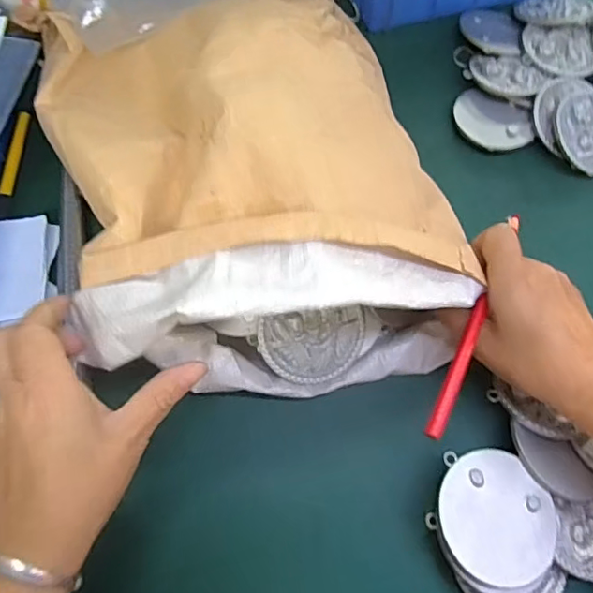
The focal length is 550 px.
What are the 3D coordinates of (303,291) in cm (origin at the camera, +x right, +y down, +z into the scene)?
(0.4, -0.3, 28.7)

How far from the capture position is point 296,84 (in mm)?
364

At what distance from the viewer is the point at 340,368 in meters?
0.393

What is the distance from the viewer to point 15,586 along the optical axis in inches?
10.45

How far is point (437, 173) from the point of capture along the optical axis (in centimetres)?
46.1

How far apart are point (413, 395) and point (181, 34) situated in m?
0.334

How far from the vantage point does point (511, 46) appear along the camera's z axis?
0.484 metres

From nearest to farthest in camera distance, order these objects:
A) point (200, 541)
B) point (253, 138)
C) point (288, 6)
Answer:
point (253, 138) < point (200, 541) < point (288, 6)

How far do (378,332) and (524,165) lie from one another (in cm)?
20.8

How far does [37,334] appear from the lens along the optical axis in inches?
11.66

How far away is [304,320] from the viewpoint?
385 mm

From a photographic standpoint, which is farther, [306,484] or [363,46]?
[363,46]

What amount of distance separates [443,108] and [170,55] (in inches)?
9.57

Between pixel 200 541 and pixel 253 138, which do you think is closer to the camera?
pixel 253 138

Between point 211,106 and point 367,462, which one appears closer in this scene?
point 211,106

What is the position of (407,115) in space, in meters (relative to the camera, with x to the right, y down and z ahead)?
(0.102, -0.165, 0.480)

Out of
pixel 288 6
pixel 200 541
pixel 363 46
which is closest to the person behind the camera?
pixel 200 541

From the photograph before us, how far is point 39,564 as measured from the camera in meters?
0.270

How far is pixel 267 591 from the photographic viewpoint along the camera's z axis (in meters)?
0.365

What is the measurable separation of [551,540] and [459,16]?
0.450 m

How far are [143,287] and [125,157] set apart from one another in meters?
0.100

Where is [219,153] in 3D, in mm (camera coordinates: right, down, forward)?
(-46, -88, 328)

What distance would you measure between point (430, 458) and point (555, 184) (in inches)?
10.16
